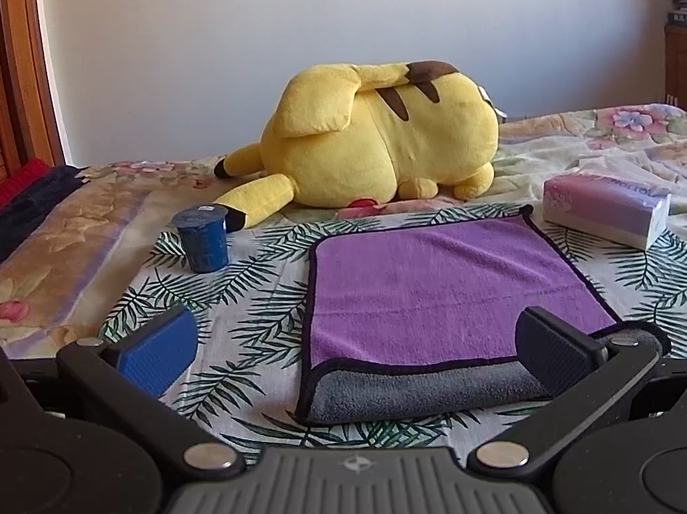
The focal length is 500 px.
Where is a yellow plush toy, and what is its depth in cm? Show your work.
Pixel: (349, 133)
Opposite edges: (345, 64), (362, 199)
Size in pixels = sqrt((362 - 345)**2 + (199 - 64)**2) = 136 px
Physical size ~ 20.7 cm
Distance = focal length * physical size / size in pixels = 500 * 20.7 / 136 = 76.1 cm
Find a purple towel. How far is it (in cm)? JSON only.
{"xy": [412, 313], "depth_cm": 43.5}
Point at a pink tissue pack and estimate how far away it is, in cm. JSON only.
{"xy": [622, 211], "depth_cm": 50.8}
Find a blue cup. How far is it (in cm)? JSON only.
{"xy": [201, 226], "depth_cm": 52.2}
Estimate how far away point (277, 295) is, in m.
0.49
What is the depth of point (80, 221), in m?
0.67
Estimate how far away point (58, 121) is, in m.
1.62
